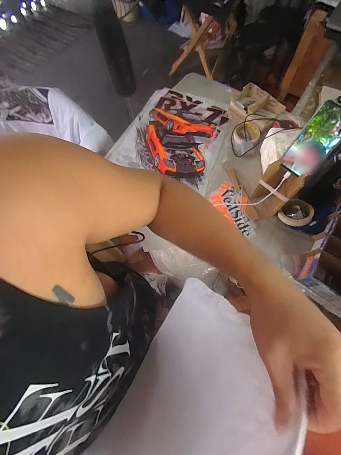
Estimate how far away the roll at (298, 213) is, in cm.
67.1
